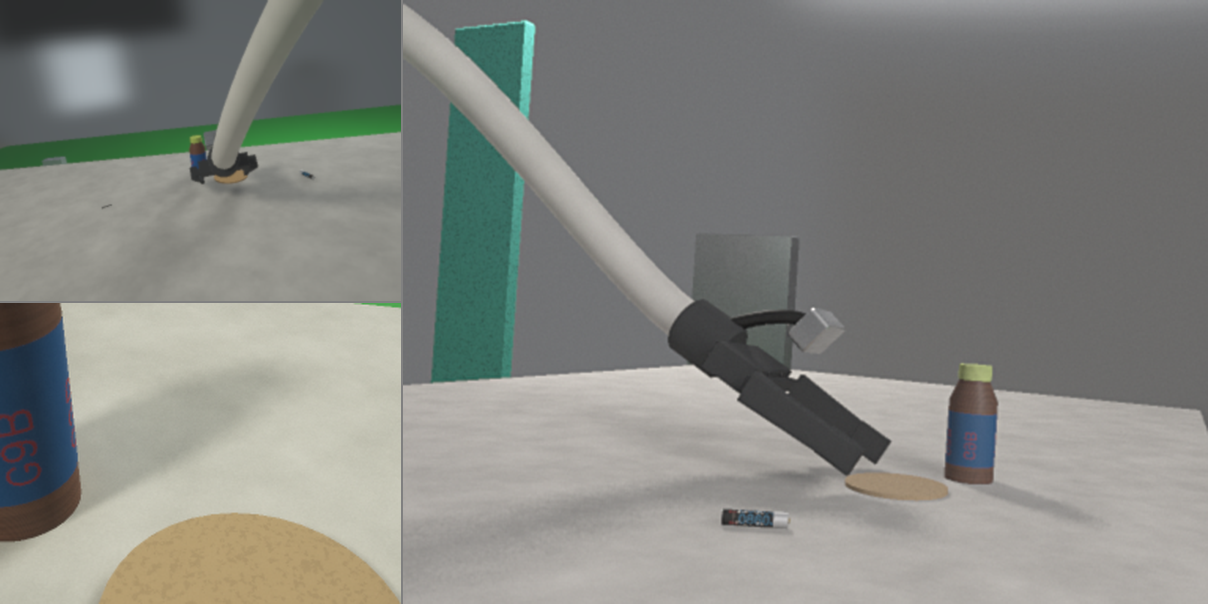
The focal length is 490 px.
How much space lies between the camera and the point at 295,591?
14.0 centimetres

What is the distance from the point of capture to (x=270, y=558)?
149 millimetres

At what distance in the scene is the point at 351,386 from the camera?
25.0cm

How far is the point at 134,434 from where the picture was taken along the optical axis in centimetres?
20.3

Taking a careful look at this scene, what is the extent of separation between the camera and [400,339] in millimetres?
300

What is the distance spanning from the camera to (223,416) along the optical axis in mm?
219

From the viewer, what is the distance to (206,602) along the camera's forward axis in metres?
0.134

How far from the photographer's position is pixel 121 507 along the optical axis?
0.550 ft
